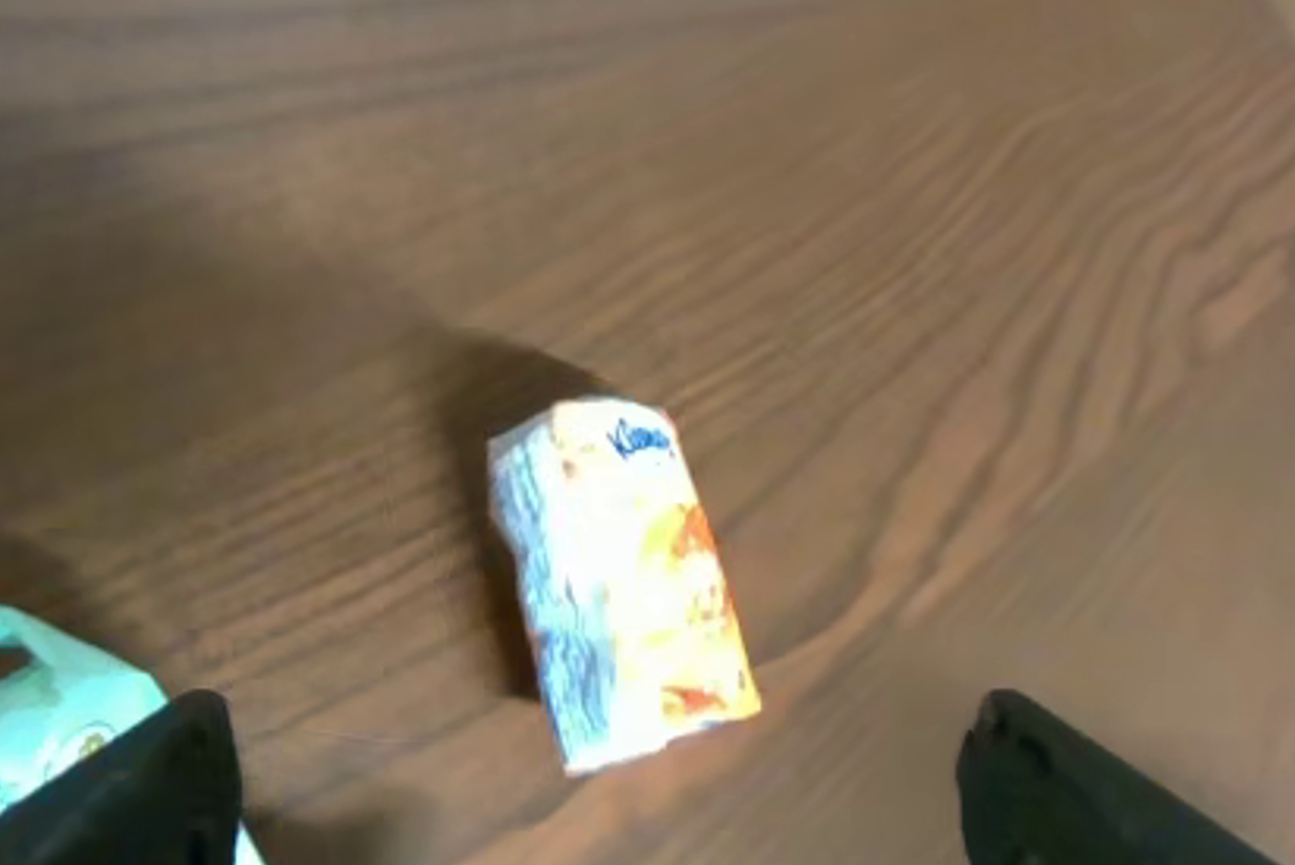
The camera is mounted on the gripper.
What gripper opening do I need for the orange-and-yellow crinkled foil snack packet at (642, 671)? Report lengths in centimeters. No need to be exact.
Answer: I'd put it at 5 centimeters.
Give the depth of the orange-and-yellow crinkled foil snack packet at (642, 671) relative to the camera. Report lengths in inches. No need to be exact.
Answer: It's roughly 8 inches from the lens.
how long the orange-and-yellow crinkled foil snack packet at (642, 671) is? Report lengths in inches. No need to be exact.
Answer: I make the orange-and-yellow crinkled foil snack packet at (642, 671) about 3 inches.
